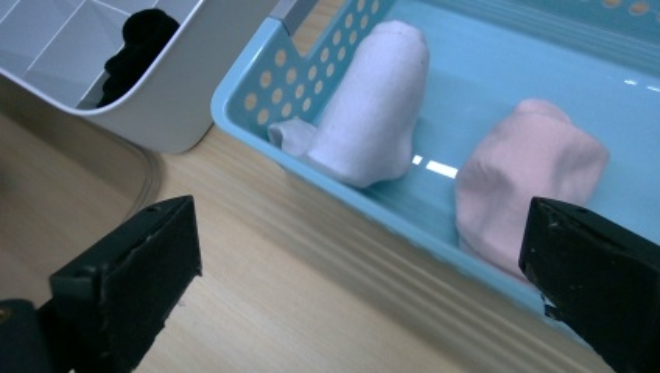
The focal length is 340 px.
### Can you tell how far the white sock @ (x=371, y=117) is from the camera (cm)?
17.0 cm.

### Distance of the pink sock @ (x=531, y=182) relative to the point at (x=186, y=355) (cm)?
roughly 22.5 cm

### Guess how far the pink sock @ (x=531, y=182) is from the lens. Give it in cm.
Estimated at 15.9 cm.

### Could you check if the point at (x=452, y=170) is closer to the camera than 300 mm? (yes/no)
Yes

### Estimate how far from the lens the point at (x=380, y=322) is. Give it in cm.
The point at (x=380, y=322) sits about 20.1 cm away.

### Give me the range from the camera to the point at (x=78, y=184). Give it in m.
Approximately 0.273 m.

